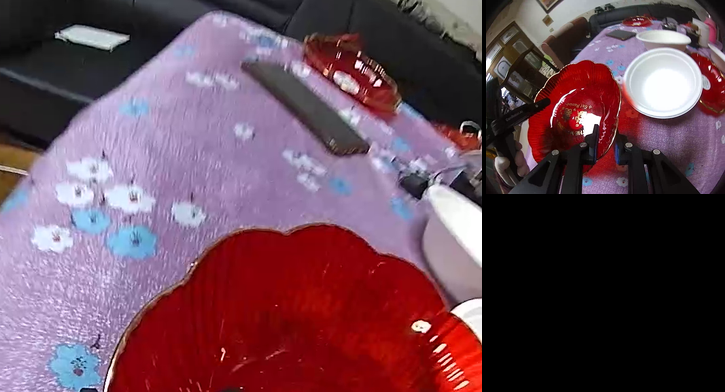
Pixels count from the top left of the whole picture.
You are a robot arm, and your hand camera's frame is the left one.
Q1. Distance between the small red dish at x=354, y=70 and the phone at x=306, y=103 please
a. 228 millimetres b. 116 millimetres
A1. a

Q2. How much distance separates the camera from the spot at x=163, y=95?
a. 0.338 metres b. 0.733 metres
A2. a

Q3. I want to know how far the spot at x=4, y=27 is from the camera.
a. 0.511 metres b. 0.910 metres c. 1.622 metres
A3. b

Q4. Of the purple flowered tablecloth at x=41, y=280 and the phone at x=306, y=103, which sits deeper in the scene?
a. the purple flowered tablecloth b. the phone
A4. b

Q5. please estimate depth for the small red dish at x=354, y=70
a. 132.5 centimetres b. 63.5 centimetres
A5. b

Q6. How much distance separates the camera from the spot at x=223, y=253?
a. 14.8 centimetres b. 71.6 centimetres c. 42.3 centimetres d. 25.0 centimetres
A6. a

